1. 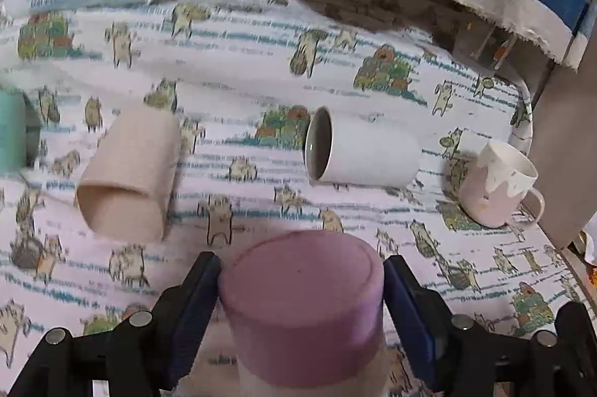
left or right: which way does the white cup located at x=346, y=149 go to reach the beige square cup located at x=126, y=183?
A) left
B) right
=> A
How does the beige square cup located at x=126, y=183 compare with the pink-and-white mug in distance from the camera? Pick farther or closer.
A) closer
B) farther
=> A
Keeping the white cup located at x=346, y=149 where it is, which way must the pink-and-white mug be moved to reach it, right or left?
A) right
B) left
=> B
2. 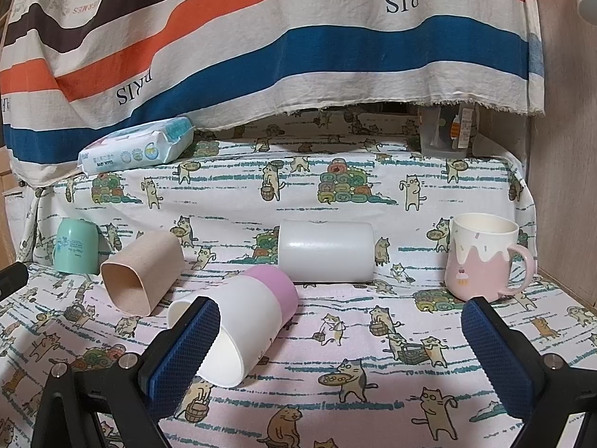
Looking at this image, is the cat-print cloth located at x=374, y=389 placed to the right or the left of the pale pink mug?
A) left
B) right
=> A
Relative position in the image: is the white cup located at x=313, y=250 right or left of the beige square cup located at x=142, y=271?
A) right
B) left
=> A
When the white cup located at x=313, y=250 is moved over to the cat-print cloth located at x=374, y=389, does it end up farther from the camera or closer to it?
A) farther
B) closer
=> B
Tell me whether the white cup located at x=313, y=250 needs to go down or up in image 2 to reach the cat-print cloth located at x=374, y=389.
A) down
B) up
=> A
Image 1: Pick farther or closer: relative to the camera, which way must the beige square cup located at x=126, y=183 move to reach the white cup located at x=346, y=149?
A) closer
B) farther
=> B
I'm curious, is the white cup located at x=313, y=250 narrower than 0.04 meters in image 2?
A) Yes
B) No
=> B
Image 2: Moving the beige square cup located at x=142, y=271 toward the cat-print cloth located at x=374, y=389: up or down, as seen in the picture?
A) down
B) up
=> A
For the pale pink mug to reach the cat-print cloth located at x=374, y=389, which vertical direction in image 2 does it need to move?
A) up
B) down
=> B
